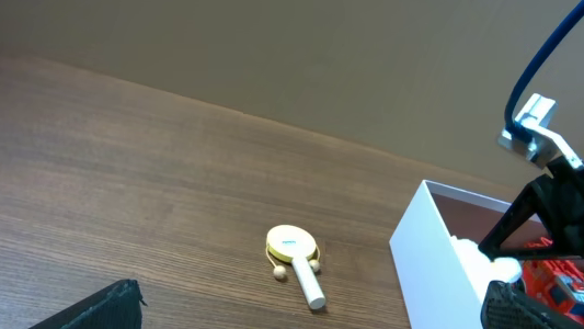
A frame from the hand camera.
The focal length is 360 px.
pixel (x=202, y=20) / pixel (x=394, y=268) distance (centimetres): 44
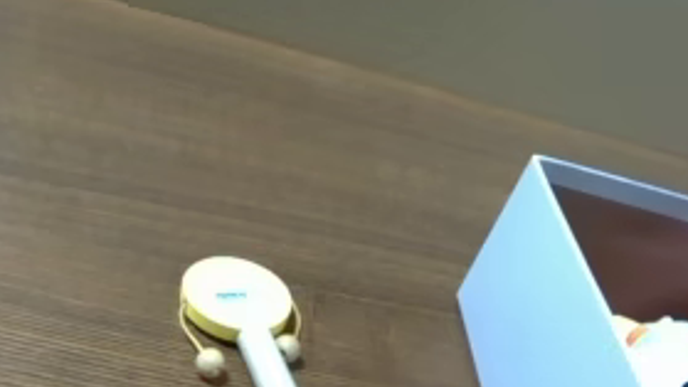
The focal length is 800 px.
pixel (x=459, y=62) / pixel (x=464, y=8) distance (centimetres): 5
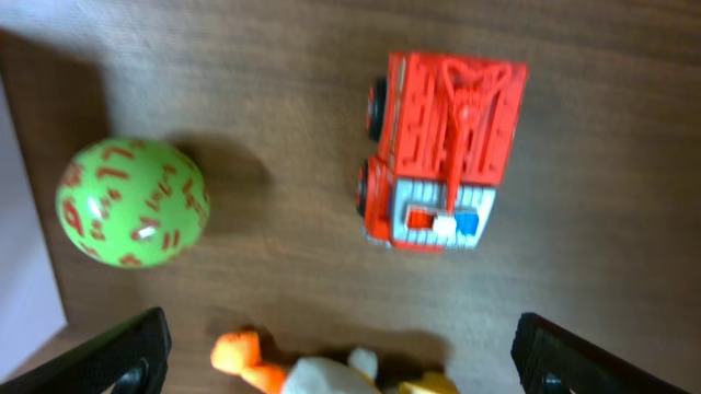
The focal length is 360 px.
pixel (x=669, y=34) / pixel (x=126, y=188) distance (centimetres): 28
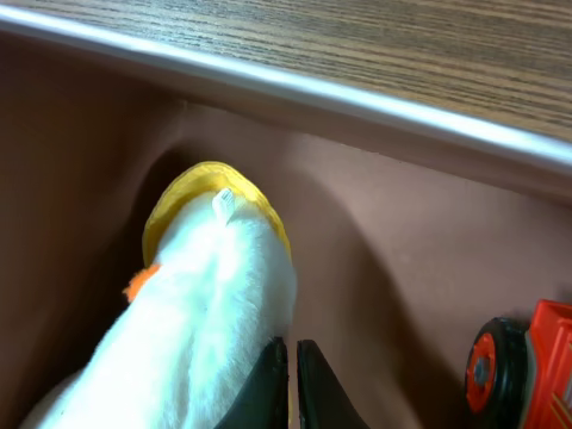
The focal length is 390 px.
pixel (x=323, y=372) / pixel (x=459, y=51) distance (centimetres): 10
